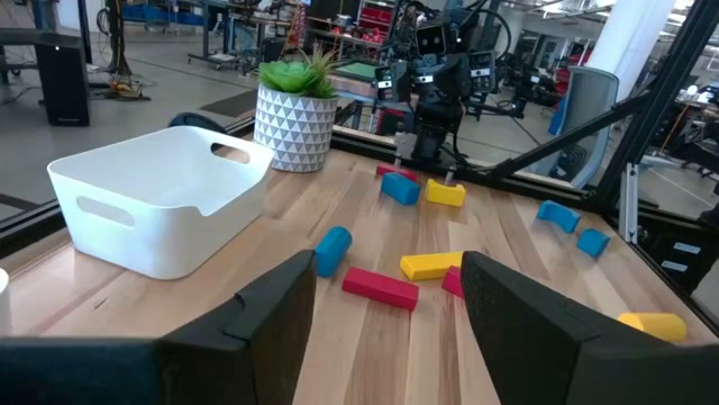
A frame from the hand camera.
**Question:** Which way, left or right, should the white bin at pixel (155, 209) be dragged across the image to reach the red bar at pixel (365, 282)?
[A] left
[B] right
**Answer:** B

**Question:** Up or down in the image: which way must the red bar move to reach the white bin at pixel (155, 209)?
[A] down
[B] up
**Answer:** B

